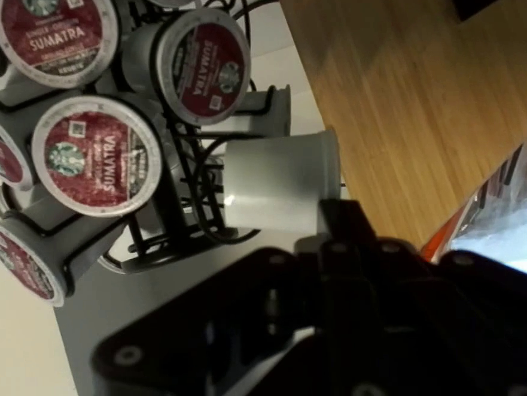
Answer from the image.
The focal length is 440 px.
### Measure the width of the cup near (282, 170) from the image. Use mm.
48 mm

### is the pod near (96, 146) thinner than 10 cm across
Yes

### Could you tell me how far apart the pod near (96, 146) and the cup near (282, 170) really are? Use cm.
7.5 cm

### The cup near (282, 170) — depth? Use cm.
17.7 cm

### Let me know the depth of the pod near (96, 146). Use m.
0.175 m

